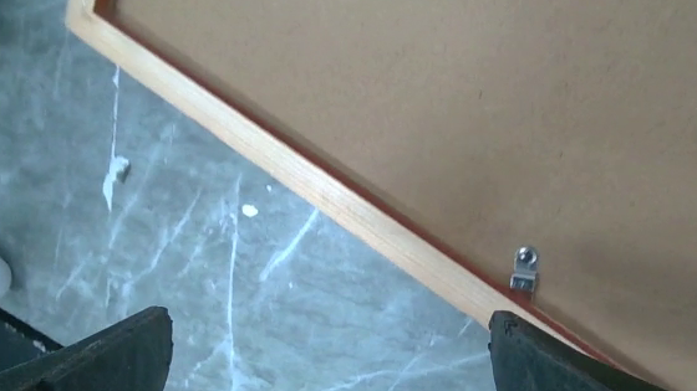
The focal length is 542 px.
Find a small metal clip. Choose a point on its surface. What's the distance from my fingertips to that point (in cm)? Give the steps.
Where the fingertips would meet: pixel (328, 320), depth ≈ 14.9 cm
Small metal clip: pixel (523, 266), depth ≈ 18.5 cm
Ahead = object depth − fingertip depth = 18.5 − 14.9 = 3.6 cm
Right of the fingertips ≈ 6.5 cm
Down from the fingertips ≈ -1.3 cm
Straight-line distance = √(ahead² + right² + down²) = √(3.6² + 6.5² + (-1.3)²) = 7.5 cm
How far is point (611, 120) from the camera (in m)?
0.162
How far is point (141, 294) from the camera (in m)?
0.289
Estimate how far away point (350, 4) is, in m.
0.187
